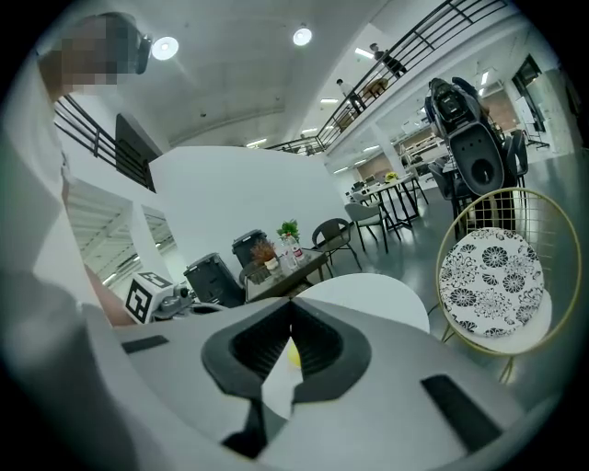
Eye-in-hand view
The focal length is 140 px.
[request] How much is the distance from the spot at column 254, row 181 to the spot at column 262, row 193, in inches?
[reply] 12.6 in or so.
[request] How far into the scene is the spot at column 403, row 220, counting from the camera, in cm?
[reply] Somewhere near 205.9 cm.
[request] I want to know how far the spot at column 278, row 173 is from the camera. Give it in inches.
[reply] Maybe 117.7 in.
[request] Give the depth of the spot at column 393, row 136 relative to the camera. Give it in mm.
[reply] I'd estimate 3411 mm.
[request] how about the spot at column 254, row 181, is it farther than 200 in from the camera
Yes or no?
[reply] No
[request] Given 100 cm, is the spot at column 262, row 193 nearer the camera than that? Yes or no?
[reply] No
